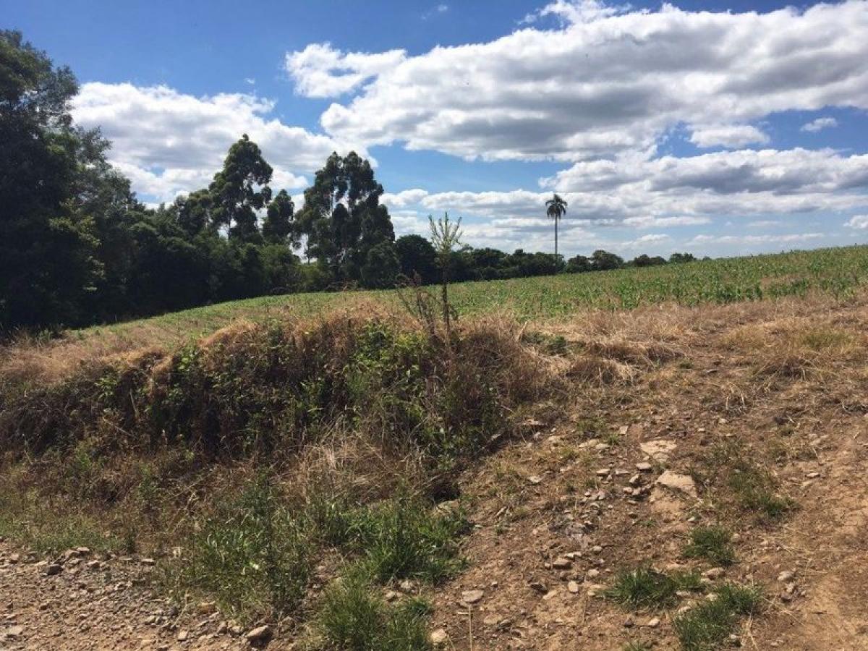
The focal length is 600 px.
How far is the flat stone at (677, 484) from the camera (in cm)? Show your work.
Opposite edges: (656, 479), (697, 494)
Physical size ≈ 32.8 cm
Size in the image = √((697 − 656)² + (494 − 479)²) = 44 px
Depth = focal length × physical size ÷ size in the image = 600 × 32.8 ÷ 44 = 447.3 cm
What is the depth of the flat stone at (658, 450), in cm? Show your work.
Opposite edges: (639, 446), (677, 446)
Physical size ≈ 31.5 cm
Size in the image = 677 − 639 = 38 px
Depth = focal length × physical size ÷ size in the image = 600 × 31.5 ÷ 38 = 497.4 cm
